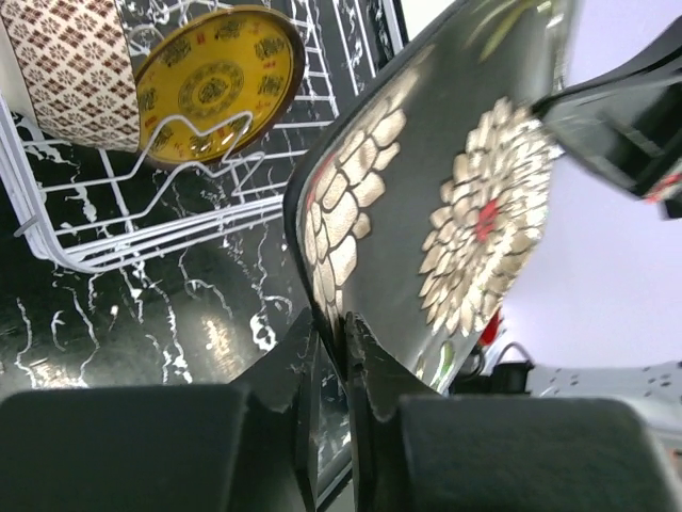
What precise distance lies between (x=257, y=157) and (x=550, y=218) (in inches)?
26.19

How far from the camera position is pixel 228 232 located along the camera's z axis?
0.406 metres

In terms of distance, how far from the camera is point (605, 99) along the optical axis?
22.4 cm

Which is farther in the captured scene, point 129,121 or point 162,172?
point 162,172

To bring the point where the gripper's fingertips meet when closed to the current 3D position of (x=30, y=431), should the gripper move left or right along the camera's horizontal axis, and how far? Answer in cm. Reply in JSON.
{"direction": "left", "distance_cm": 2.2}

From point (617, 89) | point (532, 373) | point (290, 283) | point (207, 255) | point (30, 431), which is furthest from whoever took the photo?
point (532, 373)

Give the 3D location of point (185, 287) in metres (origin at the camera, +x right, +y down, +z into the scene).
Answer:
(-0.138, 0.024, 0.366)

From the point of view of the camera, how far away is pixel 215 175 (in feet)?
1.315

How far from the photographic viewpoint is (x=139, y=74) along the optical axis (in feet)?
0.791

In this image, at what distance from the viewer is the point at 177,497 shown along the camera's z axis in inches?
1.31

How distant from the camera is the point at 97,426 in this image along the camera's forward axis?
0.103ft

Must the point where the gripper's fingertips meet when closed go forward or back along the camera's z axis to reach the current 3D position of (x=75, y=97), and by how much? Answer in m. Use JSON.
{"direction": "forward", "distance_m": 0.060}

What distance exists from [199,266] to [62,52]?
0.689ft

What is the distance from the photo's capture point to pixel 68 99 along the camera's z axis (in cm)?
20.9

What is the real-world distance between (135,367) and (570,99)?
0.350 meters

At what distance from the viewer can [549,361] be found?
0.947 meters

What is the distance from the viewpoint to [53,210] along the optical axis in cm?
29.2

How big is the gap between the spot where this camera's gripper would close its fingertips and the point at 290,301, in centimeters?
31.8

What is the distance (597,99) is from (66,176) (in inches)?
13.78

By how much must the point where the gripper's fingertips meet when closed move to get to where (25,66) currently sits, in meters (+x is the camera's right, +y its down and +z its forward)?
(-0.151, -0.112, 0.049)

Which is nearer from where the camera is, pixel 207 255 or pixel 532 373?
pixel 207 255

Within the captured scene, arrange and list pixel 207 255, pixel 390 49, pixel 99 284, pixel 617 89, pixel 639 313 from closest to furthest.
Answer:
pixel 617 89 < pixel 99 284 < pixel 207 255 < pixel 390 49 < pixel 639 313

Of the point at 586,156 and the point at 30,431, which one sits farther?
the point at 586,156

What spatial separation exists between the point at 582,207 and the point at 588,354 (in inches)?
12.72

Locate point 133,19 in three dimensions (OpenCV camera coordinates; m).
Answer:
(-0.178, -0.205, 0.351)

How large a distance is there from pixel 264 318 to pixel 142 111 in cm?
22.7

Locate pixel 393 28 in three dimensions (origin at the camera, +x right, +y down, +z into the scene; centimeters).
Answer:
(8.5, -38.5, 68.5)
